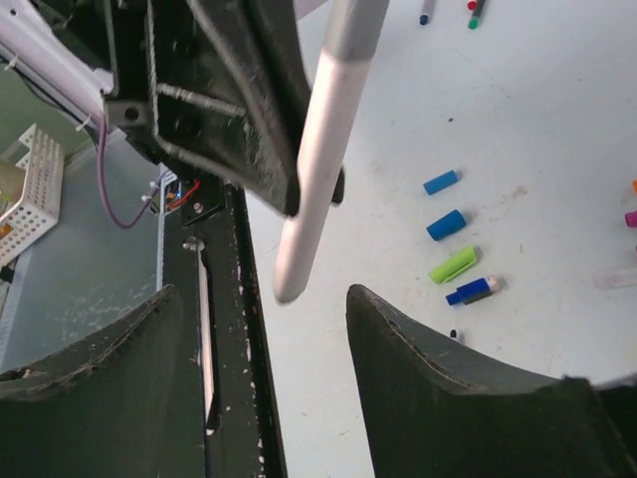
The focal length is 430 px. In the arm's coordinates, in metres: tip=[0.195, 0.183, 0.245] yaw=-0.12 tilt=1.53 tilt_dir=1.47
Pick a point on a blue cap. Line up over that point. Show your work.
Blue cap: pixel (450, 223)
Going straight down, the gripper lands at: (266, 293)
Error right in the image ≈ 0.054 m
Error up in the image ≈ 0.162 m
Image right, in the arm's axes = (cos(yaw), sin(yaw)) = (cos(-0.12), sin(-0.12)) = (0.993, -0.120)
Image up, in the arm's axes = (-sin(yaw), cos(yaw)) = (0.120, 0.993)
Move = error right × image right + error up × image up = 0.054 × (0.993, -0.120) + 0.162 × (0.120, 0.993) = (0.073, 0.154) m
Target = tip + move = (0.195, 0.183) + (0.073, 0.154) = (0.268, 0.337) m
Distance to move = √(0.073² + 0.154²) = 0.170 m
Lined up to begin with (within 0.02 m)? 0.170 ≥ 0.02, so no
